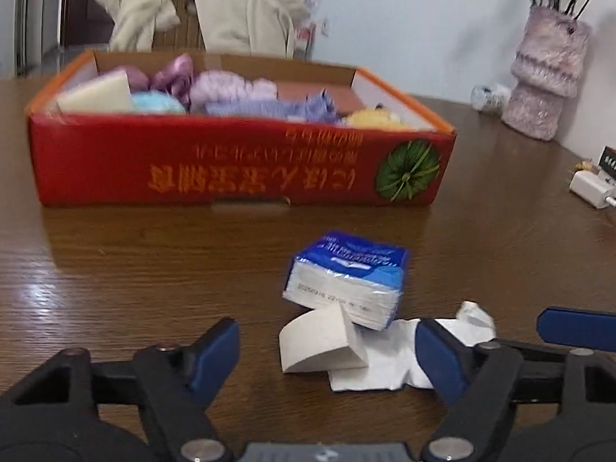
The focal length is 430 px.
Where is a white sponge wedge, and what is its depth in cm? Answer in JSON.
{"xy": [319, 346], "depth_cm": 17.2}
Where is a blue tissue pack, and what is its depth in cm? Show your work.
Location: (348, 275)
Edges: (291, 264), (402, 292)
Size in pixels = √((402 − 291)² + (292 − 264)²) = 114 px
Real size ≈ 5.2 cm
Depth = focal length × real size ÷ size in pixels = 430 × 5.2 ÷ 114 = 19.6 cm
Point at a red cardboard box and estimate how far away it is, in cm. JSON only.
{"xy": [240, 177], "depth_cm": 29.1}
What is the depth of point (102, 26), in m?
3.657
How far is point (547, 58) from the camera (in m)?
0.618
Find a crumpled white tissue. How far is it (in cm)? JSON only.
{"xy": [376, 366], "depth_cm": 19.6}
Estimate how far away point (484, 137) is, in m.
0.611
